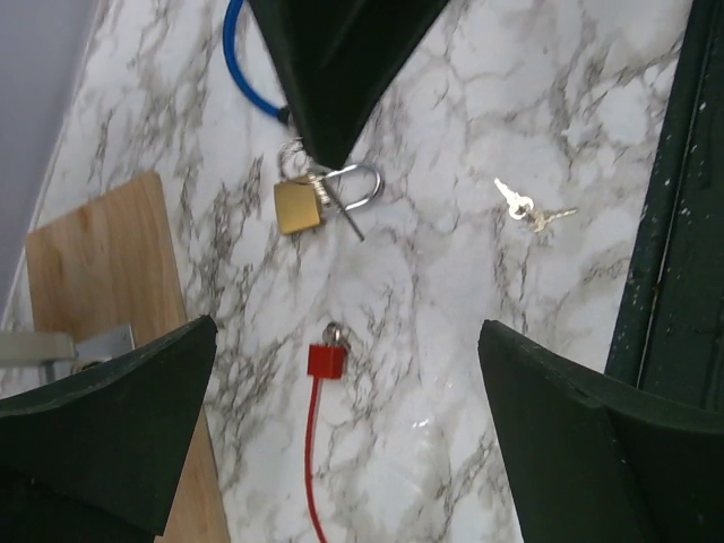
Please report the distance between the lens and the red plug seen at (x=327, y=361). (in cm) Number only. 41.1
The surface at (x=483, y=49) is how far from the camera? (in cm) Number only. 42.6
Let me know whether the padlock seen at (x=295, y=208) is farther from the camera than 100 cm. Nope
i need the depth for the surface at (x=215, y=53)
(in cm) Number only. 53.7
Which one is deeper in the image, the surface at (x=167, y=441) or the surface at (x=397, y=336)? surface at (x=397, y=336)
